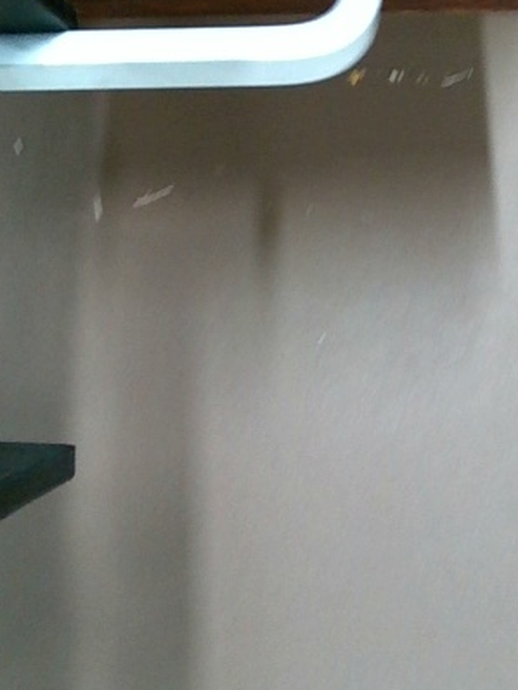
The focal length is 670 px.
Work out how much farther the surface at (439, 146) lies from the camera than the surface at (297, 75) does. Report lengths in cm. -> ~14.0 centimeters
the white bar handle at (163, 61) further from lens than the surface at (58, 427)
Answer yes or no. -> no
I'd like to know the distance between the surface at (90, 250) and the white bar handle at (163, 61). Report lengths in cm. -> ~16.6 centimeters
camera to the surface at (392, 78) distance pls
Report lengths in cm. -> ~28.3 centimeters
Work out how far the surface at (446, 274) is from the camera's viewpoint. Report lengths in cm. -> ~27.1 centimeters
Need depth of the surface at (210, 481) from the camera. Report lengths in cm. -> ~27.3 centimeters
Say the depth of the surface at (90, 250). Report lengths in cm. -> ~29.0 centimeters
